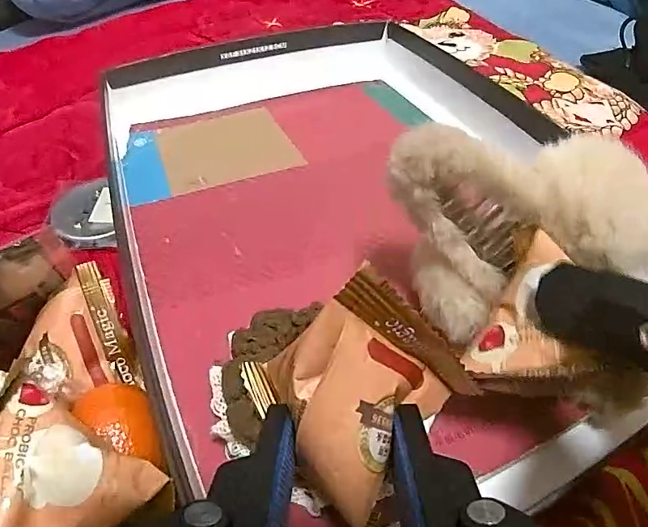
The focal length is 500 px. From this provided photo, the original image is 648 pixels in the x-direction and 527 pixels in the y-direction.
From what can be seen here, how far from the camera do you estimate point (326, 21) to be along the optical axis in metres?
0.458

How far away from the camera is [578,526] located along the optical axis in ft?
0.393

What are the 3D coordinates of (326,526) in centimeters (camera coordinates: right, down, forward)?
(0.0, 7.2, 12.2)

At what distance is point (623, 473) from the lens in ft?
0.426

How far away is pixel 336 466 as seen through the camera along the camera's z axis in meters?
0.103

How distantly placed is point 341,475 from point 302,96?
0.263 metres

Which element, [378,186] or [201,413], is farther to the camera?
[378,186]

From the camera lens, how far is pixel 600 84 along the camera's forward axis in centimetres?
34.6

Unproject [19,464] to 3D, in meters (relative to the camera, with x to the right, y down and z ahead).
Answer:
(-0.069, 0.044, 0.089)

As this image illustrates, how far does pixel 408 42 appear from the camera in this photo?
330mm

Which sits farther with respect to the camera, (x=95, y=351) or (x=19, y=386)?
(x=95, y=351)

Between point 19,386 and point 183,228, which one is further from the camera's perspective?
point 183,228

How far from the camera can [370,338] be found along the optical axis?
0.106 metres

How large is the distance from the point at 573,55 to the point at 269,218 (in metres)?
0.431

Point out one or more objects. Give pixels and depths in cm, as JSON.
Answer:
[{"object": "orange snack packet", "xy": [352, 374], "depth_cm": 10.4}, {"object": "brown crochet mat", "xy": [267, 333], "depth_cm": 15.3}, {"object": "fluffy beige hair clip", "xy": [599, 196], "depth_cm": 13.4}, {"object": "orange fruit", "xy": [113, 414], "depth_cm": 12.3}, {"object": "shallow box", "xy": [259, 72], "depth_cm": 31.8}, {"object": "large orange snack bag", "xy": [40, 422], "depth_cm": 9.9}]

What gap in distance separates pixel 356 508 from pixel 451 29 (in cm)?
46.0

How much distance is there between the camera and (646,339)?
0.093m

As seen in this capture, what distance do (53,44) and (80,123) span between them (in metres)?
0.228
